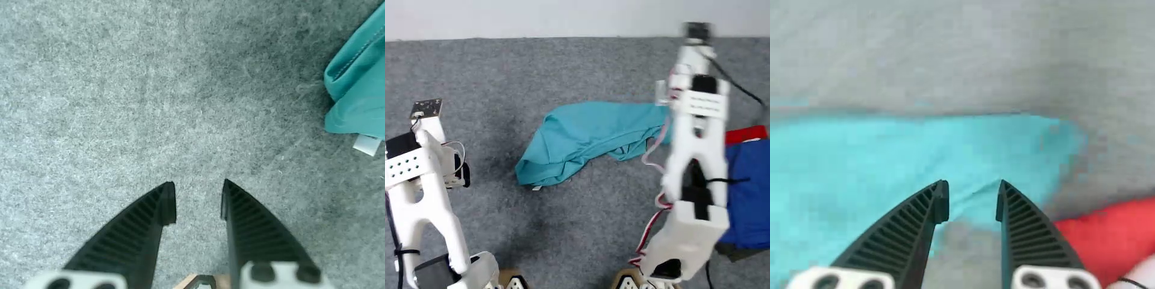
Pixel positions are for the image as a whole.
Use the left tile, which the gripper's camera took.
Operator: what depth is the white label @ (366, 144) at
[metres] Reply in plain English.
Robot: The camera sees the white label @ (366, 144) at a depth of 0.198 m.
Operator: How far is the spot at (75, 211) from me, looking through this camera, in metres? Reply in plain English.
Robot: The distance between the lens and the spot at (75, 211) is 0.212 m.
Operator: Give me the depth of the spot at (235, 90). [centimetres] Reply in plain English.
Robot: The distance from the camera to the spot at (235, 90) is 18.3 cm.
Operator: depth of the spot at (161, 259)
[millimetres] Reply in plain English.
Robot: The z-distance from the camera to the spot at (161, 259) is 227 mm.
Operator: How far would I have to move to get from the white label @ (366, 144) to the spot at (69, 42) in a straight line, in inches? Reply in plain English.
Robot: distance from the white label @ (366, 144) to the spot at (69, 42) is roughly 8.5 in
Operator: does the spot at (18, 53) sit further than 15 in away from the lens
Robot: nope
